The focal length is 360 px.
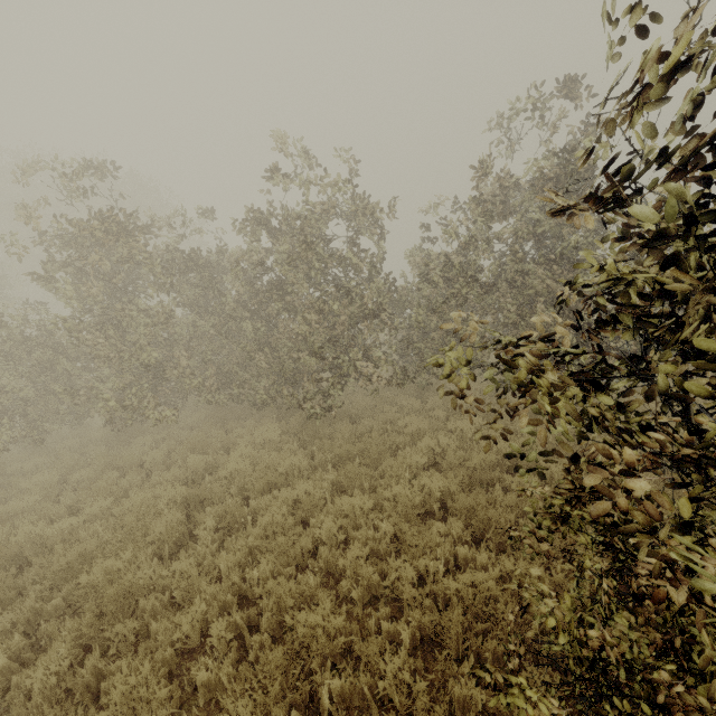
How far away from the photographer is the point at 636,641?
1.64m

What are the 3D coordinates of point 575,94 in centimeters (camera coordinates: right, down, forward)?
(447, -541, 735)

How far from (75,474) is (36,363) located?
346 cm

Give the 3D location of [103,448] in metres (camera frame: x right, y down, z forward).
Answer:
(-7.35, 2.60, 10.34)

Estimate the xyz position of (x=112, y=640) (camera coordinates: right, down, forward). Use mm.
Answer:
(-3186, 3665, 4645)

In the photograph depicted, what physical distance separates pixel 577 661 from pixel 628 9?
10.2 ft

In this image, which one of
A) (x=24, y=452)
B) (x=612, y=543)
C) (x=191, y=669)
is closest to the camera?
(x=612, y=543)

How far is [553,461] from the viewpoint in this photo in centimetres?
207

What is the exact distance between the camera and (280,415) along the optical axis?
434 inches

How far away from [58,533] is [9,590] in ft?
4.15

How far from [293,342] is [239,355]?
2042 mm

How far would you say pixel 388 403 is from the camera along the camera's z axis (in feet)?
35.1

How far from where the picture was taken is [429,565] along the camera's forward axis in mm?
4707

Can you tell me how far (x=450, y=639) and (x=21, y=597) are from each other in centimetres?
621

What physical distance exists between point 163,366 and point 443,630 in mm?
9507

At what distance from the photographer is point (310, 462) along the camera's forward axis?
8.05 meters

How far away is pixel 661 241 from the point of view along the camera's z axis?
3.21 feet

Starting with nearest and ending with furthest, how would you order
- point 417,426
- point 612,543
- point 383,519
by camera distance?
point 612,543 < point 383,519 < point 417,426

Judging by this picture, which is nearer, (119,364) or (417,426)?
(417,426)

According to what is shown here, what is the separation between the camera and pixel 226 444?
9.67 m

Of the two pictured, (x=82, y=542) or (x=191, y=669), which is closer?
(x=191, y=669)

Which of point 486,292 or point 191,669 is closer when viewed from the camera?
point 191,669

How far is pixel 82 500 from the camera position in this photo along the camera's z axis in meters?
7.37
